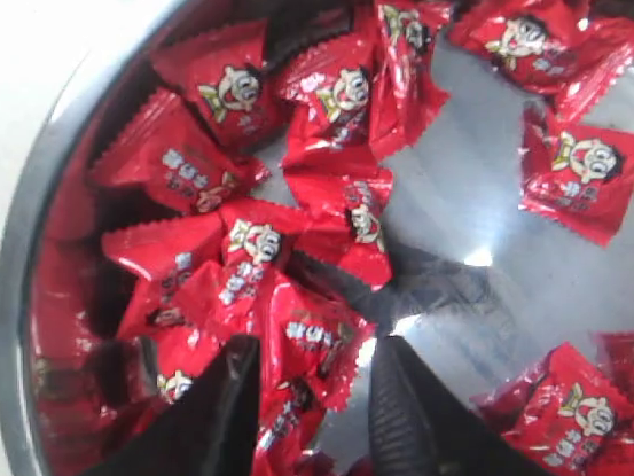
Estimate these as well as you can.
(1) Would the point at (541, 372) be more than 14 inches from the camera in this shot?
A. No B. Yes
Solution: A. No
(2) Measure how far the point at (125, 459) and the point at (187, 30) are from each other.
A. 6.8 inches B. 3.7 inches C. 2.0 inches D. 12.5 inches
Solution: B. 3.7 inches
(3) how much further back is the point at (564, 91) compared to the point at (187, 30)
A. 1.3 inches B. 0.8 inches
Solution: B. 0.8 inches
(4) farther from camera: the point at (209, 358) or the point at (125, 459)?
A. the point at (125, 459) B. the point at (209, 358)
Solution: B. the point at (209, 358)
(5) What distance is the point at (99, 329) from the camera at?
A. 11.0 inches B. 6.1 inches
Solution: B. 6.1 inches
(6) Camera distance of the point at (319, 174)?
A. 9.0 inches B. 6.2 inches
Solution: B. 6.2 inches
